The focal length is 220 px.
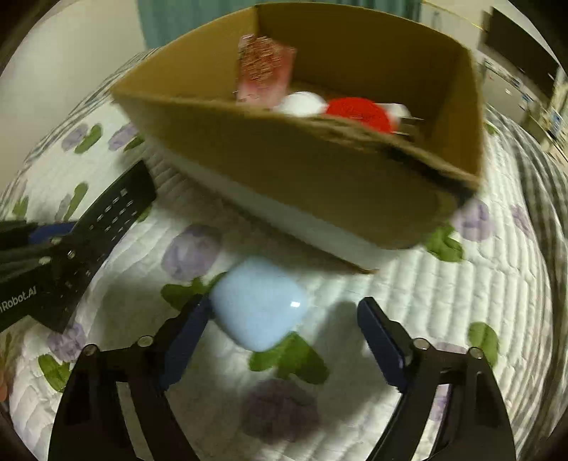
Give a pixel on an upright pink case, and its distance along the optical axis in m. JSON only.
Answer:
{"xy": [264, 72], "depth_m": 0.151}

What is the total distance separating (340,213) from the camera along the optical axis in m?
0.077

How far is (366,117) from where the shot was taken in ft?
0.281

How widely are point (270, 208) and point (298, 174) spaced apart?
0.137ft

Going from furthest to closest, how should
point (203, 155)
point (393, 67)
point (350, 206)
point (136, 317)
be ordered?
point (393, 67) > point (136, 317) > point (203, 155) > point (350, 206)

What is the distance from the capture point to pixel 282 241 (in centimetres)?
14.7

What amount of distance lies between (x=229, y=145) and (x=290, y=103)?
0.105 m

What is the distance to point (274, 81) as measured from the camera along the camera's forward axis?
0.167 m

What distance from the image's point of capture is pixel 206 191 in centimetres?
17.1

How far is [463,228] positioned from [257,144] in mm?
155

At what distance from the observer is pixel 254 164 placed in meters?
0.079

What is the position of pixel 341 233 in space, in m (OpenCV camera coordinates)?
(0.025, -0.002, 0.092)

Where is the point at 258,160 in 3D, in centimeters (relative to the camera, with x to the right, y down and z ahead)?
(-0.9, -2.8, 7.5)

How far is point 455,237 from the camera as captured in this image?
12.2cm

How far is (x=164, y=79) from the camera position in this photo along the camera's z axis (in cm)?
13.2

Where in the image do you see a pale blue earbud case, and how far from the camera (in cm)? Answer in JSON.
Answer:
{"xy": [258, 301], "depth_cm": 11.4}

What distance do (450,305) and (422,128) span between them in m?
0.167

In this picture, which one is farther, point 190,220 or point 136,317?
point 190,220

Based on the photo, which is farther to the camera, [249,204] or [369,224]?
[249,204]
